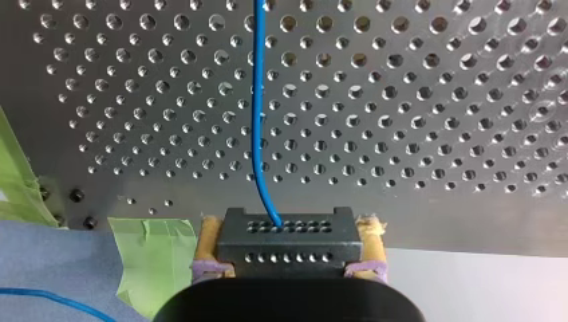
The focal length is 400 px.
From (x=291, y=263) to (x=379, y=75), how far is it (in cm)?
15.8

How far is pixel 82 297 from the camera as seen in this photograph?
1.396ft

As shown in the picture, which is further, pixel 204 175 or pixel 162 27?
pixel 204 175

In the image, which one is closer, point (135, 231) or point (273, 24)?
point (273, 24)

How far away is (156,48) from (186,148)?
0.232 feet

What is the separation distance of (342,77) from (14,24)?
196 millimetres

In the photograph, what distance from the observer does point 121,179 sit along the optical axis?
0.306 metres

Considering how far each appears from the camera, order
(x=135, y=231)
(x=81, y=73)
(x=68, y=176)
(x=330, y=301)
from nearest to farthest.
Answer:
(x=330, y=301), (x=81, y=73), (x=68, y=176), (x=135, y=231)

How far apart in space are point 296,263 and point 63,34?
0.696ft

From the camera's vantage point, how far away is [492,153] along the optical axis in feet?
0.856

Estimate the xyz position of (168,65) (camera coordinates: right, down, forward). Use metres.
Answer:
(-0.071, -0.064, 0.243)

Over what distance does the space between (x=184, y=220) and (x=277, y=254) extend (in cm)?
23.1

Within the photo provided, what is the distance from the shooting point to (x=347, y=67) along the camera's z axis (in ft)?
0.767

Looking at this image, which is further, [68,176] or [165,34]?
[68,176]

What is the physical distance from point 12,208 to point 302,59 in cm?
28.6

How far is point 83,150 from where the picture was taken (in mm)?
293

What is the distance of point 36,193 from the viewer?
12.60 inches

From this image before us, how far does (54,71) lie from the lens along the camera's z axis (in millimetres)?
256

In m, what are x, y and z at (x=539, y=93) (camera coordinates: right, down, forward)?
(0.146, -0.045, 0.233)

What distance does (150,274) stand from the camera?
1.177 ft

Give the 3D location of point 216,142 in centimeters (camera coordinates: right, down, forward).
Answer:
(-4.7, -2.0, 27.6)

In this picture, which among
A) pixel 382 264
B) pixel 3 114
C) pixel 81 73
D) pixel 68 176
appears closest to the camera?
pixel 382 264

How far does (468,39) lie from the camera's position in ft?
0.715
